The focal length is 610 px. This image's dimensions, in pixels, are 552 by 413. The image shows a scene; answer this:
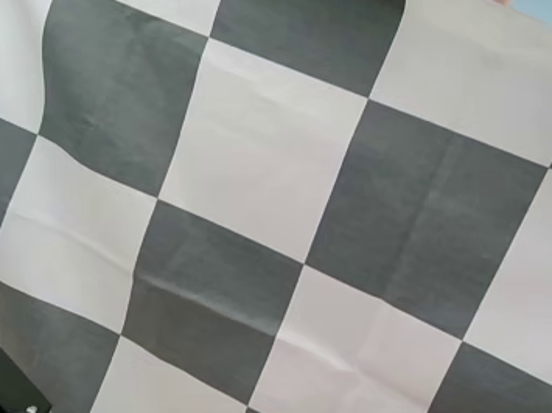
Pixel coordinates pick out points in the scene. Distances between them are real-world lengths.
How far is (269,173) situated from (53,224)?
240 mm

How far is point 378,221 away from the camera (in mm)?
525

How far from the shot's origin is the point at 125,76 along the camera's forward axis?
59.0cm

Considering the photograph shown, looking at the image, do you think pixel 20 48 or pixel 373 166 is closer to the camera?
pixel 373 166

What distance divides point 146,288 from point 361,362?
8.92 inches

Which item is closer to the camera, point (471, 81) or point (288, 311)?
point (471, 81)

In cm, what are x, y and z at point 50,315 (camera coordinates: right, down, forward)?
(-24.2, 11.8, 63.9)

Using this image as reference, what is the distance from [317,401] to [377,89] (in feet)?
0.955

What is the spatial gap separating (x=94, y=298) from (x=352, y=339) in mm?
274

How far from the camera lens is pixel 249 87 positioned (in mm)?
556

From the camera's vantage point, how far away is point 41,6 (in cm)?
60.4

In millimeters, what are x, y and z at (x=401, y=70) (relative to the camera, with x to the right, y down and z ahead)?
(104, -111, 512)

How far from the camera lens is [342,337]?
0.549 metres

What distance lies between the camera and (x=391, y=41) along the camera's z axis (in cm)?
51.5

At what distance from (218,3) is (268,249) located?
224 millimetres

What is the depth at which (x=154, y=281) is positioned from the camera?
602mm

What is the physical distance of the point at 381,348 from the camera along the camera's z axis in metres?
0.535

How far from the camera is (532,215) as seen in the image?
479mm

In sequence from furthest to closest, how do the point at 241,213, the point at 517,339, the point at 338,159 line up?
the point at 241,213
the point at 338,159
the point at 517,339

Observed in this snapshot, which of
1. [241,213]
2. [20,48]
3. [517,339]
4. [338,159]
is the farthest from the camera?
[20,48]

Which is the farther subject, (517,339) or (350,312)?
(350,312)

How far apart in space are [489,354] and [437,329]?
47 mm

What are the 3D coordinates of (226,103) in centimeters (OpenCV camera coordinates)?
(-4.5, -9.2, 56.4)
